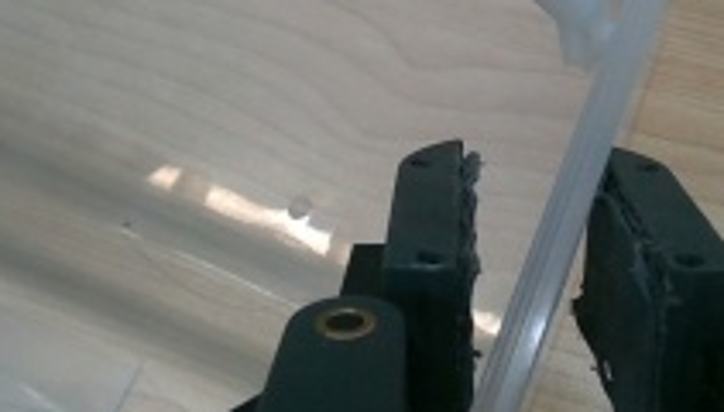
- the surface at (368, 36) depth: 223 millimetres.
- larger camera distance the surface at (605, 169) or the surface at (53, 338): The surface at (53, 338).
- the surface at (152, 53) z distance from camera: 240 millimetres.
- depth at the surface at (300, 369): 67 millimetres.
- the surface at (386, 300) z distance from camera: 78 millimetres.
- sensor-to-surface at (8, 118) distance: 243 millimetres.
